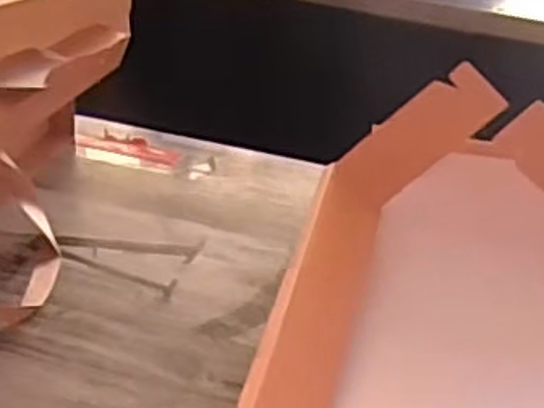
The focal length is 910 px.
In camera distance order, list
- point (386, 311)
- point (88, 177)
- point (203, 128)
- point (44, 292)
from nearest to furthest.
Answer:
point (44, 292)
point (386, 311)
point (88, 177)
point (203, 128)

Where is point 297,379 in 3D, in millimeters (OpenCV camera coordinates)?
(16, 109, 575)

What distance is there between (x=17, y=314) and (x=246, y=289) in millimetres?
177

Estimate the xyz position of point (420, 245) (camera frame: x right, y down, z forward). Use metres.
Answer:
(0.129, 0.036, 0.787)

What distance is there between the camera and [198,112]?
190.7 centimetres

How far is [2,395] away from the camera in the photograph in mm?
618

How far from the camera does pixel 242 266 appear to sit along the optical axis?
0.764 metres

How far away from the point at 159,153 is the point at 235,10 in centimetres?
87.0

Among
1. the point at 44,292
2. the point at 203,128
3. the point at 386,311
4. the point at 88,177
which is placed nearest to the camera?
the point at 44,292

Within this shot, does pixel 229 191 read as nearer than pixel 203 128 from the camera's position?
Yes

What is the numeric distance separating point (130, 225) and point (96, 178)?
99 millimetres

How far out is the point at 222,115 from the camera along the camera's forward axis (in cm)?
184.8

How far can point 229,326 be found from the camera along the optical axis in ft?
2.273

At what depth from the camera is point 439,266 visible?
0.786 meters

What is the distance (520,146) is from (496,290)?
0.126m

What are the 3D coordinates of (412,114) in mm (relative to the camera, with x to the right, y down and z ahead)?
(124, -79, 794)

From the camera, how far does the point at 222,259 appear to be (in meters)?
0.770

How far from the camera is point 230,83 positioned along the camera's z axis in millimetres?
1840

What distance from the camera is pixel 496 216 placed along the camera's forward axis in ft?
2.555

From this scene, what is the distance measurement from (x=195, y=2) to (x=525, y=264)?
1184 mm

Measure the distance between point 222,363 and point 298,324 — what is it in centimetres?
7.5

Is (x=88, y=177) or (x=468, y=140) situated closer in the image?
(x=468, y=140)

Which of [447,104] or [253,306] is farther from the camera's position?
[447,104]
